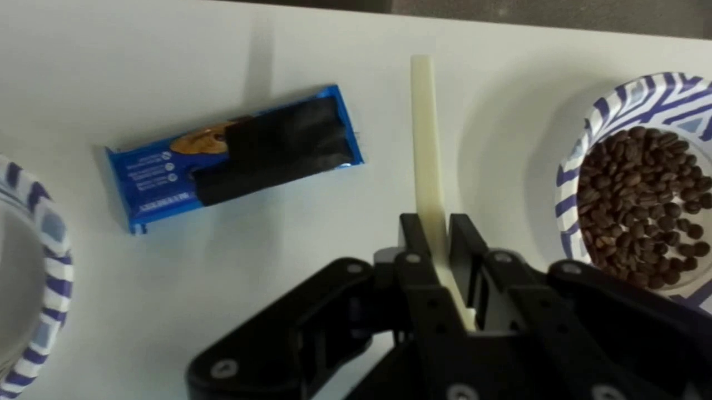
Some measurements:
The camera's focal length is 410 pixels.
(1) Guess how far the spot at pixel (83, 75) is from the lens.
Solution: 23.5 centimetres.
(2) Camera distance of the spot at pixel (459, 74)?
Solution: 25.4 centimetres.
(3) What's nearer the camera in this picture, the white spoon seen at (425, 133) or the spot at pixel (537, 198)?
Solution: The white spoon seen at (425, 133).
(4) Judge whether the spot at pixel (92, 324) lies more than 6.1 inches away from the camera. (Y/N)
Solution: Y.
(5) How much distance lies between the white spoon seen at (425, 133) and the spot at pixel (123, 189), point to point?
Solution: 15.9 centimetres.
